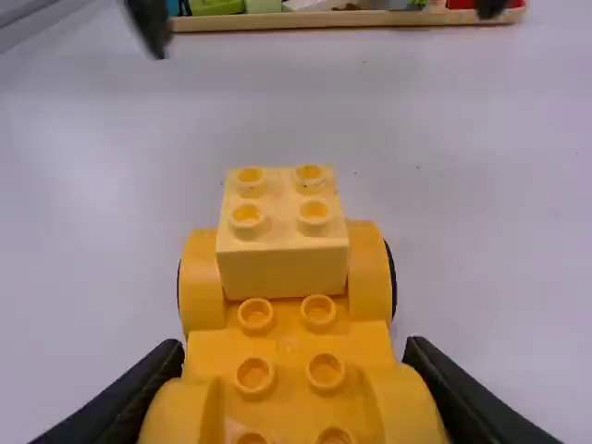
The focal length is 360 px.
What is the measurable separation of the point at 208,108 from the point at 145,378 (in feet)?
0.637

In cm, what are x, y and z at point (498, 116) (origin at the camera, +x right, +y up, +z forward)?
(11.9, 6.5, 21.2)

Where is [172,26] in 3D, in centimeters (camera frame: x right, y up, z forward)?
(-12.0, 19.2, 34.5)

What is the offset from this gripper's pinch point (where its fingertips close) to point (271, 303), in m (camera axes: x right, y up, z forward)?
(-0.008, 0.014, 0.003)

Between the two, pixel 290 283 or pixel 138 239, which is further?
pixel 138 239

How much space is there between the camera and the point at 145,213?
6.28 inches

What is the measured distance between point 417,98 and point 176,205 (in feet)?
0.545

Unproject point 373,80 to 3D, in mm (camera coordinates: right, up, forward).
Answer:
(54, 104, 257)

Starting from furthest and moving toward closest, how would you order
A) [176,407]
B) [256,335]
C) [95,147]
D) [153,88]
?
[153,88], [95,147], [256,335], [176,407]

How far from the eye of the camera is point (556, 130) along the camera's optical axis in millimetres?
198

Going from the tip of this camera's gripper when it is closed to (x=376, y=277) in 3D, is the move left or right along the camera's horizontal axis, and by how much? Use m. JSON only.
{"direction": "right", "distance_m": 0.020}

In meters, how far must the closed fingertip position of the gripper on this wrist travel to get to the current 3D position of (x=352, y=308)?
0.019

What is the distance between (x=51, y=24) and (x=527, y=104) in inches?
18.71

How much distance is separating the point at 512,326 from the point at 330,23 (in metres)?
0.330

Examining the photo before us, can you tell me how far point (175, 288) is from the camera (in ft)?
0.422

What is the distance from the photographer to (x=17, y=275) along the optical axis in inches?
5.34

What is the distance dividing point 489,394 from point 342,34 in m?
0.345

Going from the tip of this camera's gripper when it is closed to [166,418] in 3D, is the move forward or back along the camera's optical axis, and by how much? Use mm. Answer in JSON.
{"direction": "back", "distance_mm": 27}

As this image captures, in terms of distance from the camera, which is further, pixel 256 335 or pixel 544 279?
pixel 544 279

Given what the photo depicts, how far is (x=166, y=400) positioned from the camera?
7.1cm

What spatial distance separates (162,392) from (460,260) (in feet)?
0.355

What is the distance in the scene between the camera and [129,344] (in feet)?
0.371

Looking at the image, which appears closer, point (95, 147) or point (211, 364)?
point (211, 364)

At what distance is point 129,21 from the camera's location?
1.316 ft

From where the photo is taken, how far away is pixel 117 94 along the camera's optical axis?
0.837 ft

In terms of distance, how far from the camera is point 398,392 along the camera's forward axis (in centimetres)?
7.2

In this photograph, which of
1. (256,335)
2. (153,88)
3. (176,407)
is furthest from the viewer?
(153,88)
